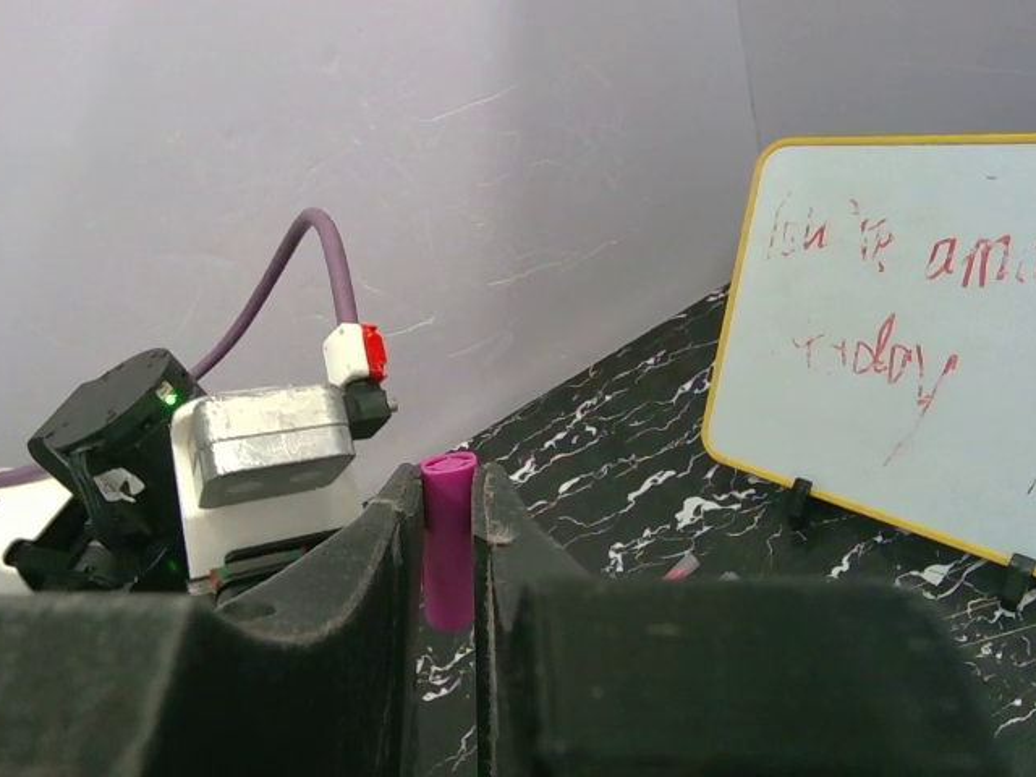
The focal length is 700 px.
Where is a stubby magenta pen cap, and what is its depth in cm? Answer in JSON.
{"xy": [447, 470], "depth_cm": 14.4}
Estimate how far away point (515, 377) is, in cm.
84.5
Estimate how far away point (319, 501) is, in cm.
22.1
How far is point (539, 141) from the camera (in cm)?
73.2
